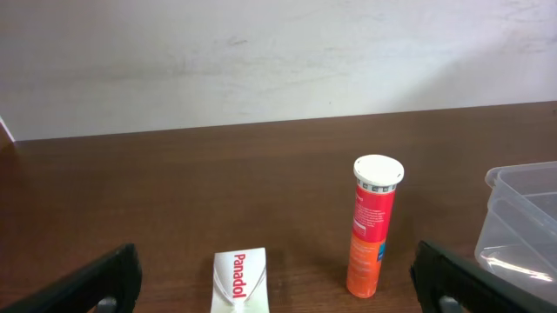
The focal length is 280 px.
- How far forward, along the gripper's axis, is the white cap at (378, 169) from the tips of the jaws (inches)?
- About 4.1 inches, forward only.
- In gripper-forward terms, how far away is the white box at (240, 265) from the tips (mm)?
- 120 millimetres forward.
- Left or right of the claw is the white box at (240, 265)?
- That's left.
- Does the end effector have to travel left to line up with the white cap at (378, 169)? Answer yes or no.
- no
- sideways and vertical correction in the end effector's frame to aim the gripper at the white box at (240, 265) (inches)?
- Go 1.4 inches left and 5.3 inches down.
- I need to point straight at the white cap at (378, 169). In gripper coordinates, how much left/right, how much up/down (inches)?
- It's 2.8 inches right and 0.9 inches down.
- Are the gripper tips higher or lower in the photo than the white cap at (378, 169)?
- The gripper tips are lower in the photo.
